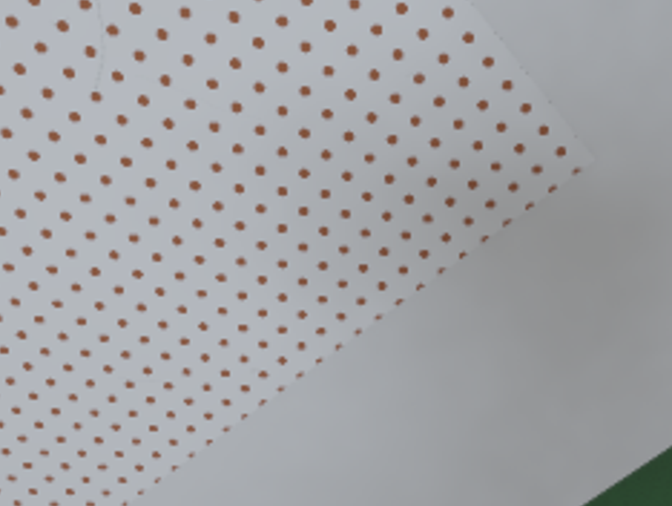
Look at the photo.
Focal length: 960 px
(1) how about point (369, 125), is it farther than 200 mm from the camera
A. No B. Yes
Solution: B
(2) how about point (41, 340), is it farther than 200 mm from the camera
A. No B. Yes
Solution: B
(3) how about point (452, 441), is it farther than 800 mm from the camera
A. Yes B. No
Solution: B
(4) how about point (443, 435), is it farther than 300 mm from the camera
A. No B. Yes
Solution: B
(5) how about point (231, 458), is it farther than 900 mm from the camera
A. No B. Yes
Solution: A
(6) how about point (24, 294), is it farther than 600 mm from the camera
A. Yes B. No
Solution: B
